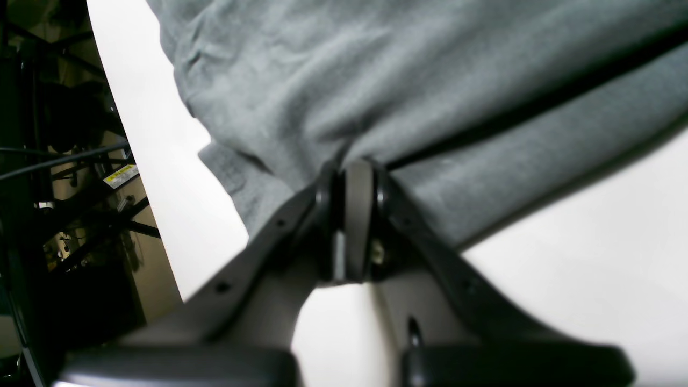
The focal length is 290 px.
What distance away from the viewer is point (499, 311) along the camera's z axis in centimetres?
5.7

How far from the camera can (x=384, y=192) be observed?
96mm

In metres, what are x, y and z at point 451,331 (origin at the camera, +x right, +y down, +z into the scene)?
(0.021, 0.028, 0.059)

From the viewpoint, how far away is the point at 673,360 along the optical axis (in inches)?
3.35

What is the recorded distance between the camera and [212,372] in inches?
1.53

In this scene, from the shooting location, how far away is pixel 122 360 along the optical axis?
0.040 meters

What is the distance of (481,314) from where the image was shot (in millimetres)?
56

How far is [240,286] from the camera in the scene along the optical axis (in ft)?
0.204

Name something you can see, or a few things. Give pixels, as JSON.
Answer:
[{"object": "T-shirt", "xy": [402, 80]}]

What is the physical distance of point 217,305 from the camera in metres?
0.058
